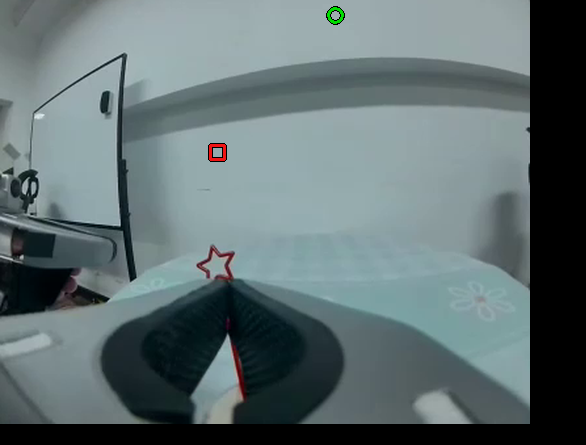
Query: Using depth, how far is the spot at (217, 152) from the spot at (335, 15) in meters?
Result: 0.885 m
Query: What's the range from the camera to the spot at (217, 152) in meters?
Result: 0.977 m
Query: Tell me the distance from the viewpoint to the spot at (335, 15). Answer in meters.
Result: 0.629 m
